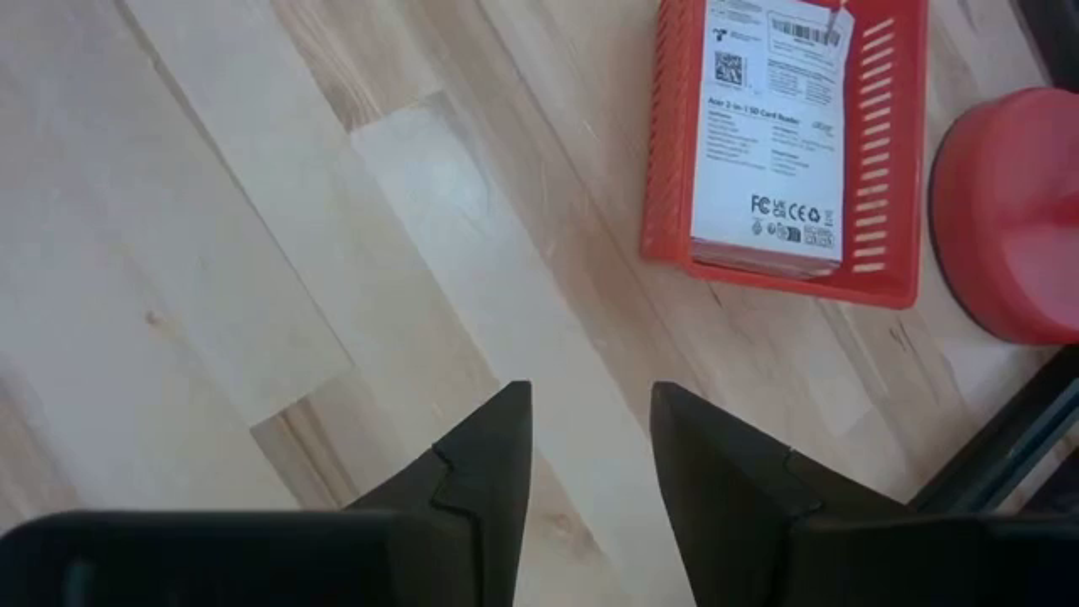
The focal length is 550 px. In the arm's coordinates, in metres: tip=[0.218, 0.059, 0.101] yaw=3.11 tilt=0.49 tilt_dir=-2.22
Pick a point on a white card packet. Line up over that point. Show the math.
White card packet: at (774, 137)
Going straight down, the gripper lands at: (482, 360)
Offset right in the image ~ 0.119 m
Offset up in the image ~ 0.095 m
Image right, in the arm's axes = (cos(yaw), sin(yaw)) = (cos(3.11), sin(3.11)) = (-1.000, 0.032)
Image up, in the arm's axes = (-sin(yaw), cos(yaw)) = (-0.032, -1.000)
Move = offset right * image right + offset up * image up = 0.119 * (-1.000, 0.032) + 0.095 * (-0.032, -1.000) = (-0.122, -0.091) m
New position = tip + move = (0.218, 0.059) + (-0.122, -0.091) = (0.096, -0.032) m
Length of the move = sqrt((-0.122)**2 + (-0.091)**2) = 0.152 m
Lined up before the move (within 0.02 m)? 0.152 >= 0.02, so no
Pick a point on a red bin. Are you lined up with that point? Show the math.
Red bin: at (904, 152)
Going straight down, the gripper lands at: (482, 360)
Offset right in the image ~ 0.173 m
Offset up in the image ~ 0.089 m
Image right, in the arm's axes = (cos(yaw), sin(yaw)) = (cos(3.11), sin(3.11)) = (-1.000, 0.032)
Image up, in the arm's axes = (-sin(yaw), cos(yaw)) = (-0.032, -1.000)
Move = offset right * image right + offset up * image up = 0.173 * (-1.000, 0.032) + 0.089 * (-0.032, -1.000) = (-0.176, -0.083) m
New position = tip + move = (0.218, 0.059) + (-0.176, -0.083) = (0.042, -0.024) m
Length of the move = sqrt((-0.176)**2 + (-0.083)**2) = 0.195 m
Lined up (within 0.02 m)? 0.195 >= 0.02, so no
